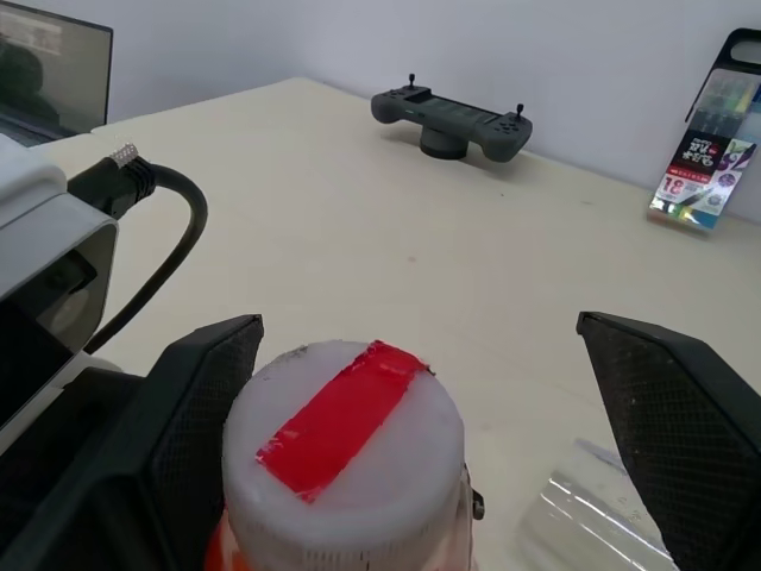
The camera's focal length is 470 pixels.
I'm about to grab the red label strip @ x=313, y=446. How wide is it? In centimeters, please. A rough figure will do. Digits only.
1

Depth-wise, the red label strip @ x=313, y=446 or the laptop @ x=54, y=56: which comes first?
red label strip

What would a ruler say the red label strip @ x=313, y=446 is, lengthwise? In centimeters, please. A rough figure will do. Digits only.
3

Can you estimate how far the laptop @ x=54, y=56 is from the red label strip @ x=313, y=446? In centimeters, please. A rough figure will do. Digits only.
107

